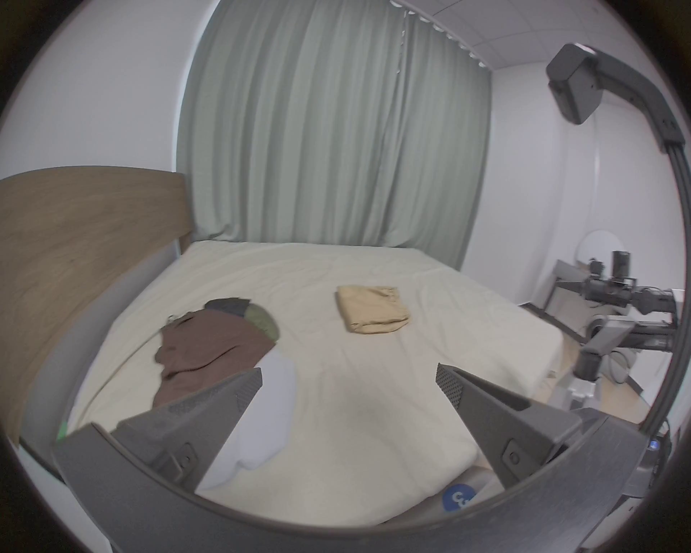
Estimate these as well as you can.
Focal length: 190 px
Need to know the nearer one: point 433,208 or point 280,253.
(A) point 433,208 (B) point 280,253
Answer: B
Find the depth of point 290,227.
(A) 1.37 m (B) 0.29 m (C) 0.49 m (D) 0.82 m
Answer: A
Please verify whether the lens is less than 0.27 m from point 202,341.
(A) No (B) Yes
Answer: A
